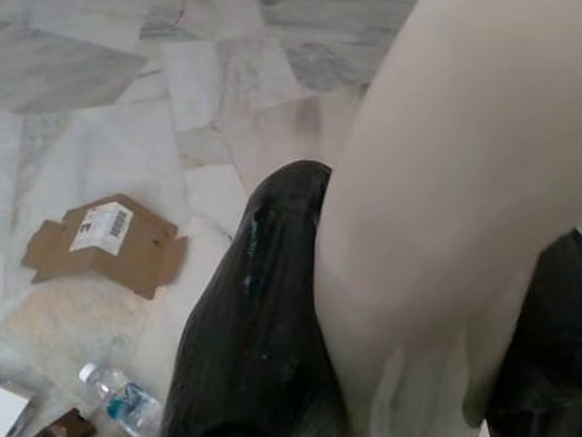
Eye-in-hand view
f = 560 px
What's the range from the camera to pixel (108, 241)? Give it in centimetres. Depth: 88.3 centimetres.
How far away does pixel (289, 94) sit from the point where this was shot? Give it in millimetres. Estimated at 1254 millimetres.
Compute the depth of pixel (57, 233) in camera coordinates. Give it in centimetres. About 94.7 centimetres.
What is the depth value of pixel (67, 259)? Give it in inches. I'd say 35.3 inches.
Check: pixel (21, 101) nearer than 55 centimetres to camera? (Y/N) N
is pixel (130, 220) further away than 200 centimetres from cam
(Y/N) N
